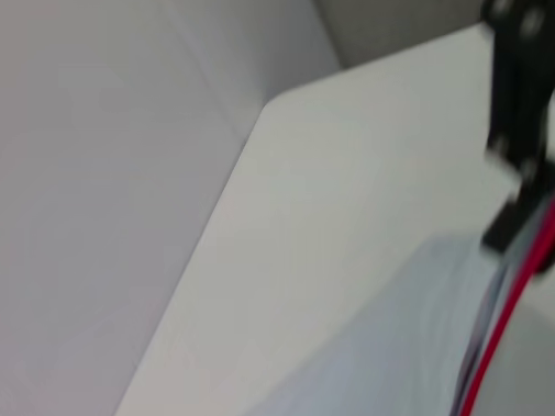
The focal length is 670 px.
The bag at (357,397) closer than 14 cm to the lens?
no
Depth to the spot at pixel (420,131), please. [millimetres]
around 510 mm
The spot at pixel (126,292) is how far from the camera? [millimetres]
around 438 mm
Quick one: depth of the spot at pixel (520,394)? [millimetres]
around 309 mm
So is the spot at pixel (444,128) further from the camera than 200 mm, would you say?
yes
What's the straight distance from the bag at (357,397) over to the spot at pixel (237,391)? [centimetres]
around 7 cm
